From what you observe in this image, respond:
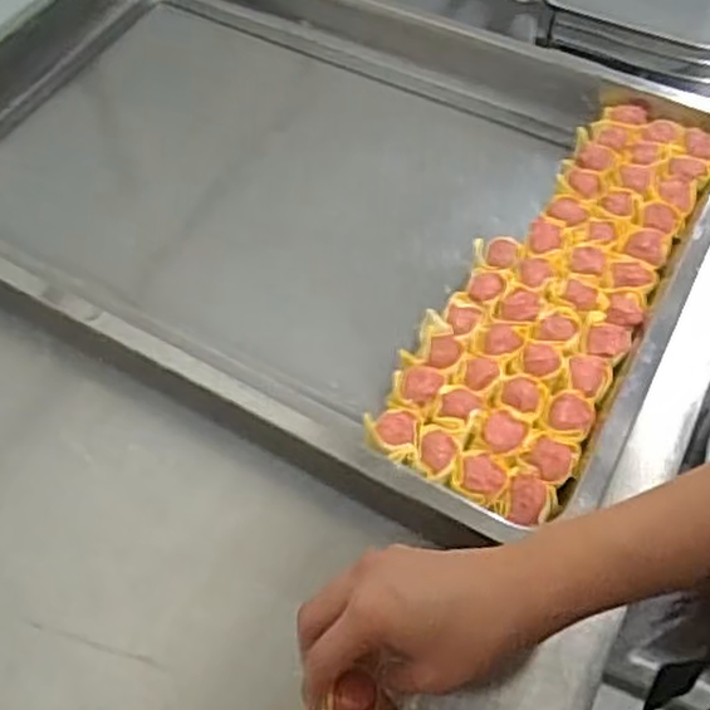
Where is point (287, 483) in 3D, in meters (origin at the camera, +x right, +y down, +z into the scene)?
(-0.042, 0.078, 0.536)

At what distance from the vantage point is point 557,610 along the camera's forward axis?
39.0cm

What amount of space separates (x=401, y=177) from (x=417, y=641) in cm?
38.7

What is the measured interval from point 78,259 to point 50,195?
0.272ft

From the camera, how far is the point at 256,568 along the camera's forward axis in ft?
1.66

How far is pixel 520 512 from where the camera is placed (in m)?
0.49

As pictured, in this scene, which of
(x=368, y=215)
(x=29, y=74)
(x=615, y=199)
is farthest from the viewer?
(x=29, y=74)

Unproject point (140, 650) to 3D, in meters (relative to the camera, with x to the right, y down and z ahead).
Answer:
(-0.118, 0.161, 0.483)

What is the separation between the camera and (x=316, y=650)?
432 mm

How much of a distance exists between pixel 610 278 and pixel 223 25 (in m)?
0.44

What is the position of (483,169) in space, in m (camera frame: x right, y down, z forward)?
(0.102, -0.149, 0.674)

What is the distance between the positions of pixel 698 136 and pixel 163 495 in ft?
1.50

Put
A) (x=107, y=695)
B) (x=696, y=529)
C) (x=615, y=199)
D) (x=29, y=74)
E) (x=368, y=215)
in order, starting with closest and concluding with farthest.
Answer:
(x=696, y=529) → (x=107, y=695) → (x=615, y=199) → (x=368, y=215) → (x=29, y=74)

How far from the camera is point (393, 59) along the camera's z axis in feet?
2.35

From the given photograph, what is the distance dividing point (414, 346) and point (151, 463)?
0.18 m

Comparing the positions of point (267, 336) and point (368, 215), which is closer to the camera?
point (267, 336)

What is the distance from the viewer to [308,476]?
538mm

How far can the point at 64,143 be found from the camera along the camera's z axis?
718 millimetres

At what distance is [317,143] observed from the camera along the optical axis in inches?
28.26

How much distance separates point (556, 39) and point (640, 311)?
41.4cm

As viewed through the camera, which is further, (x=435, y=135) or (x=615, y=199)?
(x=435, y=135)

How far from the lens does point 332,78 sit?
73.7 centimetres

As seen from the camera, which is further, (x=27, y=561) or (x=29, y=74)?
(x=29, y=74)
